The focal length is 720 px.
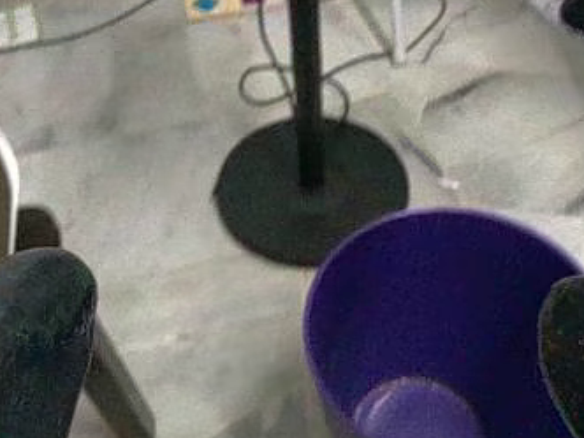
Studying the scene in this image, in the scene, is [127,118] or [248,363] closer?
[248,363]

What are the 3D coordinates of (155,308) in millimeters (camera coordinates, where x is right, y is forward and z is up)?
(-186, 971, -124)

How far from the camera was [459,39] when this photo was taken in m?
1.288

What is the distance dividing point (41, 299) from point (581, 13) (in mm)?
315

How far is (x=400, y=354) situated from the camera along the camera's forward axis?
86.1 cm

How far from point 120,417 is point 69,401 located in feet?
2.454

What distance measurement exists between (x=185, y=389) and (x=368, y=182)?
0.404m

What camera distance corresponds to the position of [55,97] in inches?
48.14

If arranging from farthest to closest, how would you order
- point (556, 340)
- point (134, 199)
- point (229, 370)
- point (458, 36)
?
point (458, 36)
point (134, 199)
point (229, 370)
point (556, 340)

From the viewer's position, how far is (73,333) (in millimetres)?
89

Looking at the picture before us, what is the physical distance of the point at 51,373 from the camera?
0.081 meters

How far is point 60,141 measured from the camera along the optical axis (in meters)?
1.160

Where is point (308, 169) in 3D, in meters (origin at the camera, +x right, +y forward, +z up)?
(0.024, 1.030, 0.068)

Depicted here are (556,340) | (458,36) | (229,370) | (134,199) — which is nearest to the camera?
(556,340)

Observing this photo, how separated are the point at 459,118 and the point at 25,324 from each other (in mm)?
1153

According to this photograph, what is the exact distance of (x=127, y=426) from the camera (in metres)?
0.813

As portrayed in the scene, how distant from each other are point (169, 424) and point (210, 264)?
0.775ft

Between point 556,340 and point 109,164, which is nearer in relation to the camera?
point 556,340

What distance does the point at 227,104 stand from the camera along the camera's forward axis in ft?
3.938

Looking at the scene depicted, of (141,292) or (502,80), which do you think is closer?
(141,292)

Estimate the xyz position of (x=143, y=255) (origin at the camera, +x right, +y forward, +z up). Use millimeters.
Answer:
(-213, 1023, -55)

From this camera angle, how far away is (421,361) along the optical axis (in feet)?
2.847

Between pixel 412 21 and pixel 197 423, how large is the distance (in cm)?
82.1
